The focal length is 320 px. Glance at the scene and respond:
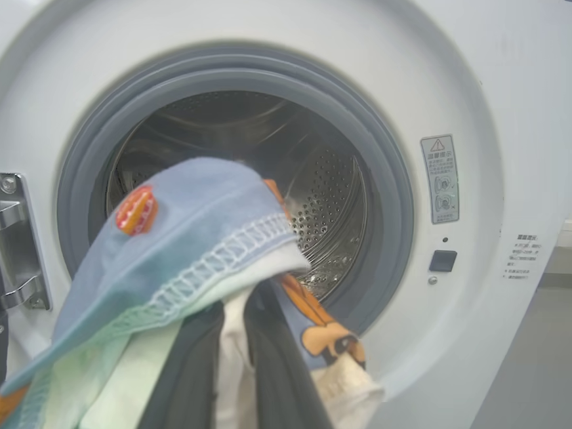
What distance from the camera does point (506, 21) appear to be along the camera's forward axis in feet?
0.771

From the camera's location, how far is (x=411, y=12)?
22.7 cm

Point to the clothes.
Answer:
(191, 235)

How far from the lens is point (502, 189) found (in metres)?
0.282

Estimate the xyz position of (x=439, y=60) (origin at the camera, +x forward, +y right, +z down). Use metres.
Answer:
(0.245, 0.109, -0.110)

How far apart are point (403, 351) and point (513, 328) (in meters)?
0.104

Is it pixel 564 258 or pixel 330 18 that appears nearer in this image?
pixel 330 18

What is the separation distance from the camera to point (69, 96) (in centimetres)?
21.8

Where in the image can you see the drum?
(331, 191)

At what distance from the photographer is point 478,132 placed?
0.269 meters

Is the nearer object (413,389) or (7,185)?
(7,185)

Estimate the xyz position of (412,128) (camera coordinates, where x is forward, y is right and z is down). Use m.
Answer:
(0.268, 0.098, -0.067)

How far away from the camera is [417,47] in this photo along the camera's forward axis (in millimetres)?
242

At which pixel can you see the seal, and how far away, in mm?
(86,172), 240 mm

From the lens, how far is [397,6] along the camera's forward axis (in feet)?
0.739

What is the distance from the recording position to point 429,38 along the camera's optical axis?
0.778 ft

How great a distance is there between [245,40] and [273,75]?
0.031 meters

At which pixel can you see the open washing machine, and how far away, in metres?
[479, 94], 0.253 metres

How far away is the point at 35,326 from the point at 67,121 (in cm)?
20.3

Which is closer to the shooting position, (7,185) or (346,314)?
(7,185)

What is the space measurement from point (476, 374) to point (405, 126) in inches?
10.57
